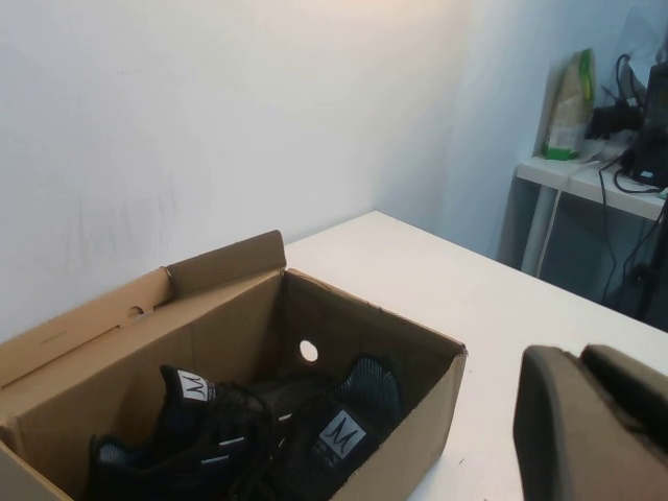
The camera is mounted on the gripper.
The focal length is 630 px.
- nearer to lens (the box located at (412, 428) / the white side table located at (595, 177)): the box
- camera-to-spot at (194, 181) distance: 0.78 metres
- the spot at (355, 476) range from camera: 0.39 metres
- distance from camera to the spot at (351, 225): 1.02 metres
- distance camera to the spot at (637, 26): 1.49 metres
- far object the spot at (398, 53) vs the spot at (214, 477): the spot at (398, 53)
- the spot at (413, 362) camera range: 0.56 metres
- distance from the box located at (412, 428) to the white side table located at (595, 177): 1.01 metres
